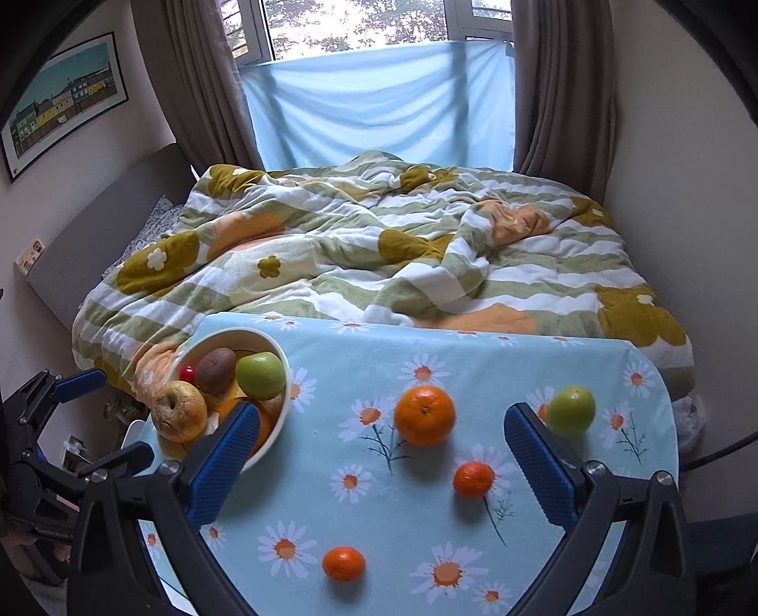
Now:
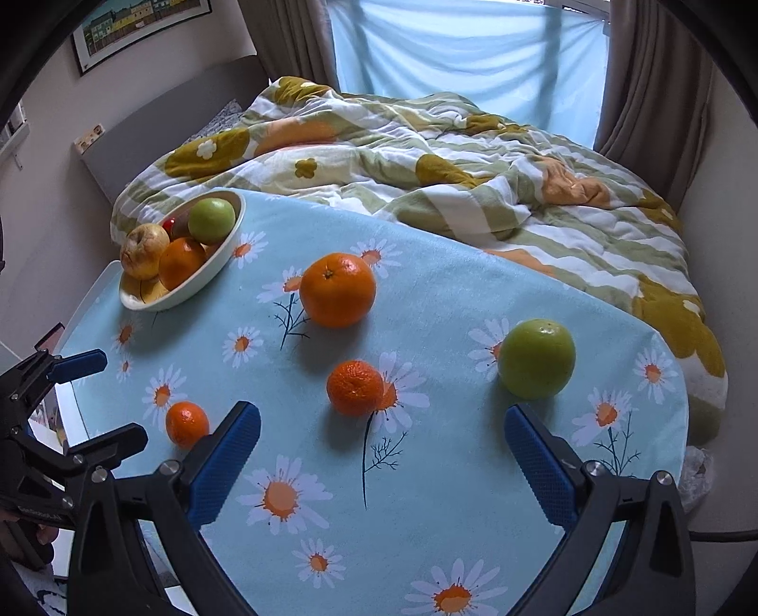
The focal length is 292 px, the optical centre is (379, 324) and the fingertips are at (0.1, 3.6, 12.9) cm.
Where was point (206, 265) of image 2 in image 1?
[280, 424]
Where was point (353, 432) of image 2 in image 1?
[477, 507]
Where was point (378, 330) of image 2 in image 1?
[460, 432]
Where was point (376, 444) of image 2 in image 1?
[495, 507]
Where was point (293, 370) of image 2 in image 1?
[412, 486]
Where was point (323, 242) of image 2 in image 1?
[373, 369]
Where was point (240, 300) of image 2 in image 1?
[323, 443]
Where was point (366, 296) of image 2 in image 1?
[453, 416]
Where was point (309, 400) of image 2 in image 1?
[435, 502]
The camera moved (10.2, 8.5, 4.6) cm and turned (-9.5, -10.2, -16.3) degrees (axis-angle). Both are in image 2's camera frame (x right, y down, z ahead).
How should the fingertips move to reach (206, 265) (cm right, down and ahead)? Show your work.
In image 1: (280, 424)
Lens distortion: too large to triangulate
Depth ≈ 24.2 cm
Right of the camera ≈ -16.7 cm
Down from the camera ≈ -5.7 cm
From the fingertips = (right, down, depth) - fingertips = (-16.7, -5.7, 24.2) - (0.1, 3.6, 12.9) = (-16.8, -9.3, 11.3) cm
Is that point where the fingertips would close? no
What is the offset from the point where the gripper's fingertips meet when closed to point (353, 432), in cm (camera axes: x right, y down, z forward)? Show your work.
In image 1: (477, 507)
Lens distortion: too large to triangulate
Depth ≈ 18.6 cm
Right of the camera ≈ -1.8 cm
Down from the camera ≈ 7.3 cm
From the fingertips = (right, down, depth) - fingertips = (-1.8, 7.3, 18.6) - (0.1, 3.6, 12.9) = (-1.9, 3.7, 5.7) cm
Is that point where the fingertips would close? no
